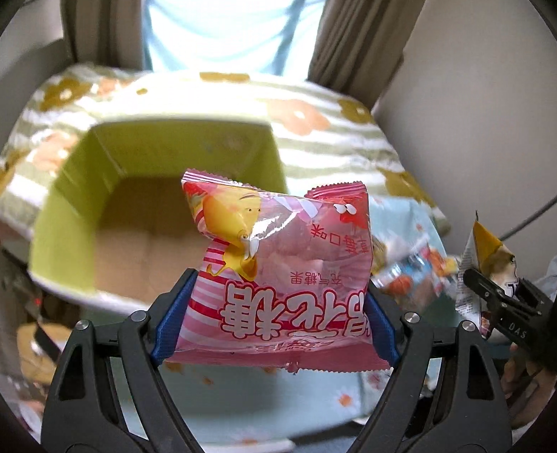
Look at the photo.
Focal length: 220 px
**Question:** Need the closer of the spot at pixel [248, 68] and the spot at pixel [414, 302] to the camera.
**Answer:** The spot at pixel [414, 302].

**Question:** Depth to the spot at pixel [362, 325], please.
**Answer:** About 9 cm.

**Question:** If I'm looking through this camera, how far away is the spot at pixel [141, 128]?
**Answer:** About 26 cm.

**Question:** Estimate the true distance between the spot at pixel [414, 302] and the spot at pixel [288, 43].
**Answer:** About 148 cm.

**Question:** Estimate how far the spot at pixel [248, 68] lies from the spot at pixel [129, 119] in the physical scene.
**Answer:** About 127 cm.

**Question:** Quick check: how far is the spot at pixel [141, 128] from the spot at pixel [230, 399]?
**Answer:** About 40 cm.

**Question:** How far away from the viewer does the spot at pixel [288, 43] sit?
**Answer:** About 103 cm.

